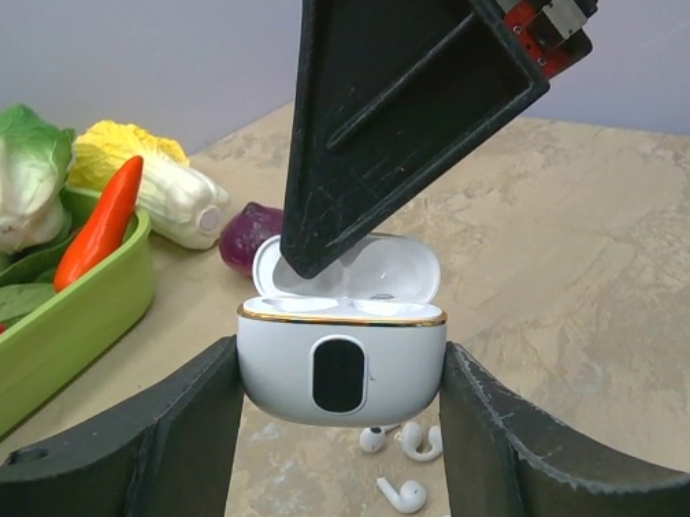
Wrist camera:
<question>How far is the spot at (516, 201) from where the picture was taken in millimetres? Roughly is fine.</question>
<answer>528</answer>
<question>Which is more close to camera, the spot at (656, 108) or the spot at (312, 456)?</question>
<answer>spot at (312, 456)</answer>
<question>Quick sanity check: the spot at (468, 308) more than 1000 millimeters out from the camera?</question>
<answer>no</answer>
